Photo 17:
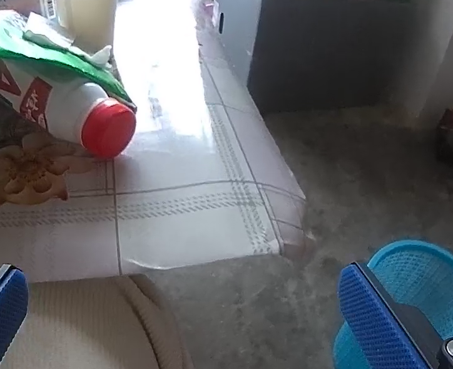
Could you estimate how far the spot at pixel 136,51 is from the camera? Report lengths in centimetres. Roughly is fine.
39 cm
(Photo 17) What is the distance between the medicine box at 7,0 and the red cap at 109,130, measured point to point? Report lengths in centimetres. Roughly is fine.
25 cm
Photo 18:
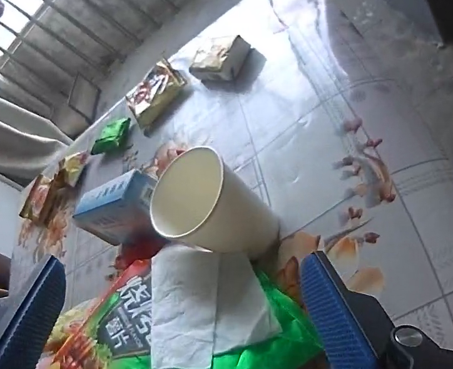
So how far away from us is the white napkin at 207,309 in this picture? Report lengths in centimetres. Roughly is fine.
24 cm
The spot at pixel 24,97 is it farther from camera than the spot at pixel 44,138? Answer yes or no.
yes
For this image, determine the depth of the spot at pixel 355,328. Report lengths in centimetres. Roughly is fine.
8 cm
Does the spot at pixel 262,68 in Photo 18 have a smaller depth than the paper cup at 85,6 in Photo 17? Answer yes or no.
no
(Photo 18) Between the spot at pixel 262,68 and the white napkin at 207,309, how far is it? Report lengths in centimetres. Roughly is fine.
28 cm
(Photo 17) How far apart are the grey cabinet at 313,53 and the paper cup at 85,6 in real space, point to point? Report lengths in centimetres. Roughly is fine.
87 cm
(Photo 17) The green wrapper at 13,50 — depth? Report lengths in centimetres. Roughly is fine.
20 cm
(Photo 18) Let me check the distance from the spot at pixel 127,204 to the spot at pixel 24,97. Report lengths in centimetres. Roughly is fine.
219 cm
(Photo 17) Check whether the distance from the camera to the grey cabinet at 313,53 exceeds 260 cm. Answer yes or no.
no
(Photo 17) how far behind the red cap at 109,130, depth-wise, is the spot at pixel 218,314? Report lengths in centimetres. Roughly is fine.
44 cm
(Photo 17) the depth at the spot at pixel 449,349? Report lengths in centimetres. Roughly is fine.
7 cm
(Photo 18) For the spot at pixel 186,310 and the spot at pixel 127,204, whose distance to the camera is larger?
the spot at pixel 127,204
